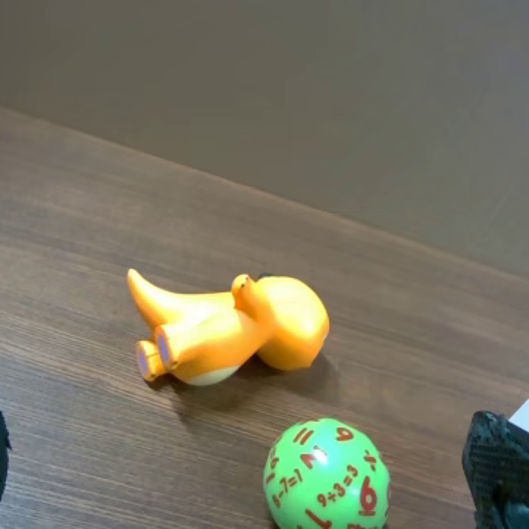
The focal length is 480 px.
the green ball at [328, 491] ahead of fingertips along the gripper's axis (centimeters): 8
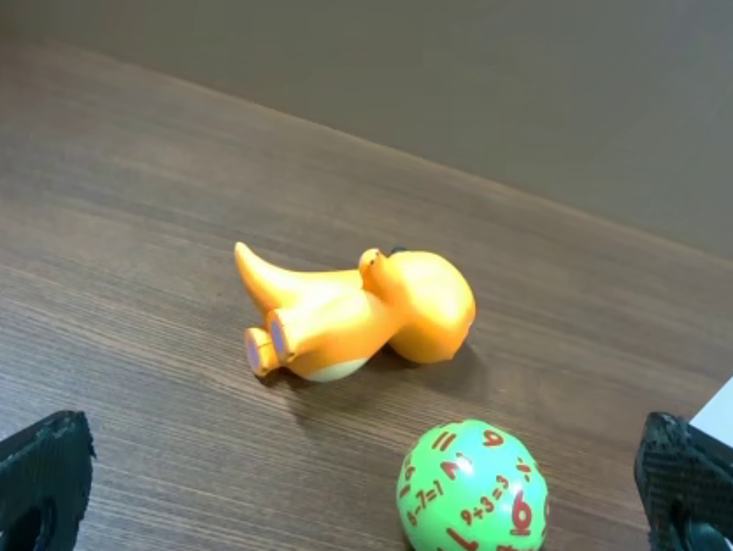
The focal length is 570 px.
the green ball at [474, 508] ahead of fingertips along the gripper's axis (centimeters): 8
